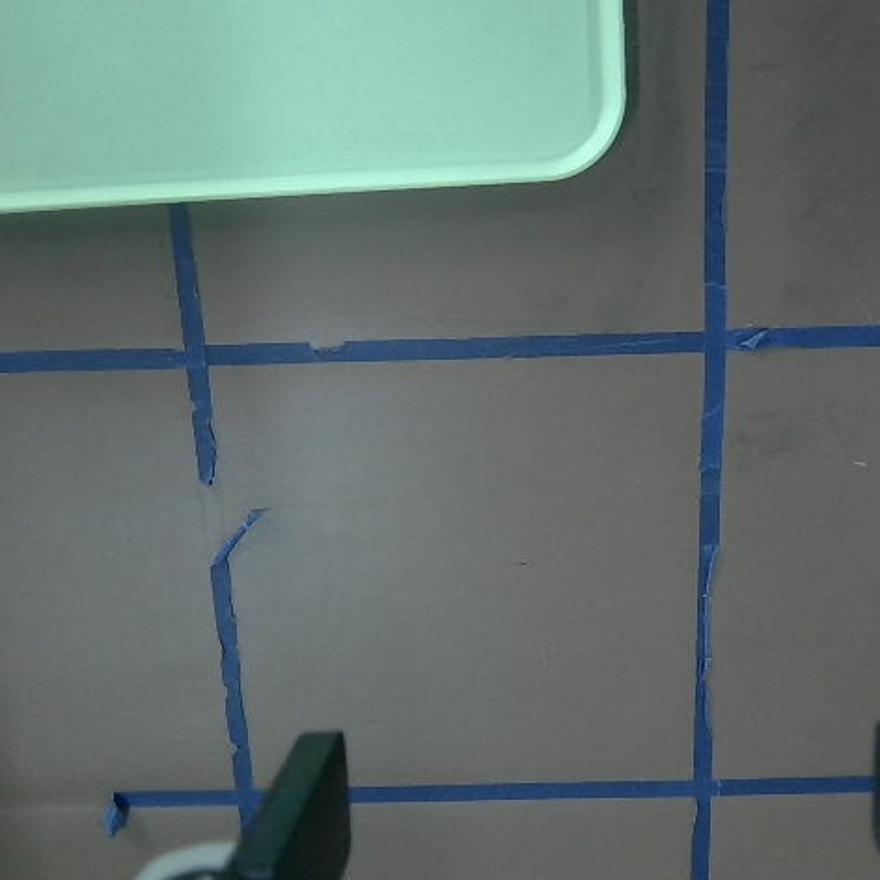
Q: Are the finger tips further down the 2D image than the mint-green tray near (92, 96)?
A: Yes.
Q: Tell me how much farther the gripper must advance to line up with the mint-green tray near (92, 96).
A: Around 0.236 m forward.
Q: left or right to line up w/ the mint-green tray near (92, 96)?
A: Left for the mint-green tray near (92, 96).
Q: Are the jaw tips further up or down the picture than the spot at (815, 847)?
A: In the picture, the jaw tips appear further up.
